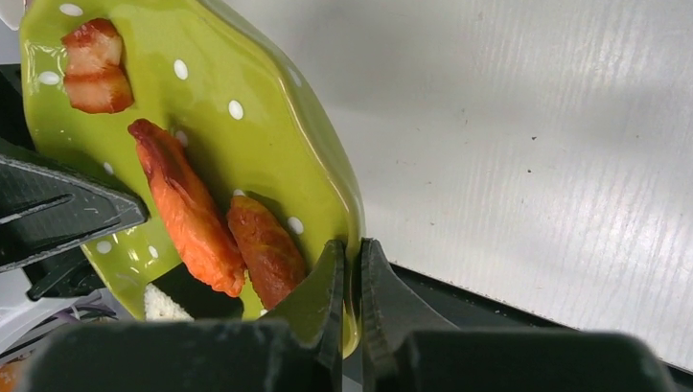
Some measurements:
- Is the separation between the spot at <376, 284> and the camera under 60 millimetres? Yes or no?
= No
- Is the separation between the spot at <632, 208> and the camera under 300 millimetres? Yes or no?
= Yes
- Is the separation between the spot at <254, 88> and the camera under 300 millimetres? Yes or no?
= Yes
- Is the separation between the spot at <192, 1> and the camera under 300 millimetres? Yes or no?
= Yes
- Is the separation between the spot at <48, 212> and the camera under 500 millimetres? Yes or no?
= Yes
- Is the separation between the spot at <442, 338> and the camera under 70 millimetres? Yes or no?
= Yes
